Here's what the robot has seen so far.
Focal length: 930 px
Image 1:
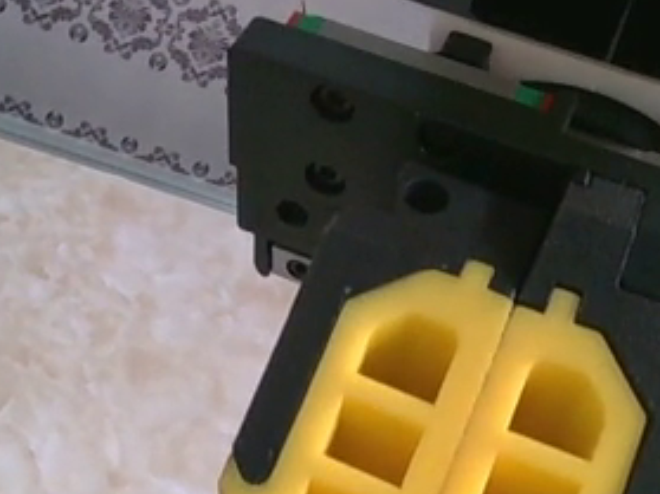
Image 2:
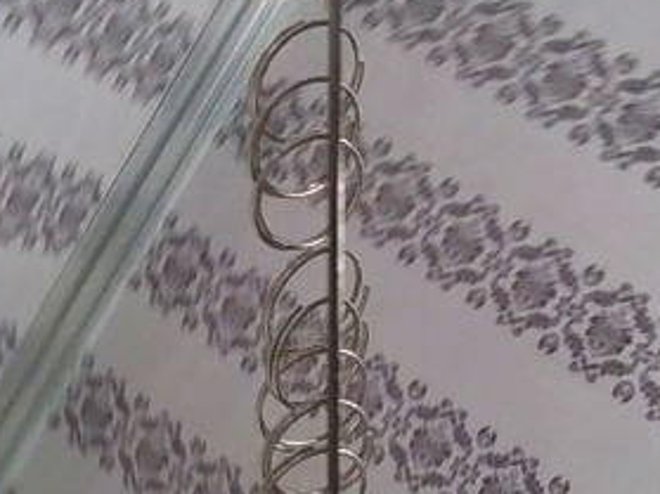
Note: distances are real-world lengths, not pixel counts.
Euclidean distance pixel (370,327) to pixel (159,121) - 23.0 centimeters
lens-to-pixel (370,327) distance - 68.5 centimeters
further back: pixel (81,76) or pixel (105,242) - Pixel (105,242)
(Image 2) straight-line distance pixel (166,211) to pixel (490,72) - 27.3 centimeters
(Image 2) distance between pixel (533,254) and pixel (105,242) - 33.2 centimeters
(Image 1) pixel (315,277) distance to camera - 11.8 centimeters
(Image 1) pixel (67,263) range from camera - 57.6 centimeters
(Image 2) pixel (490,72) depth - 67.9 centimeters
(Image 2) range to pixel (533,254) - 65.4 centimeters
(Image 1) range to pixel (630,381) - 11.1 centimeters
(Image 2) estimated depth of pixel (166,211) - 74.8 centimeters
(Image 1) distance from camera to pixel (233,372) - 56.6 centimeters
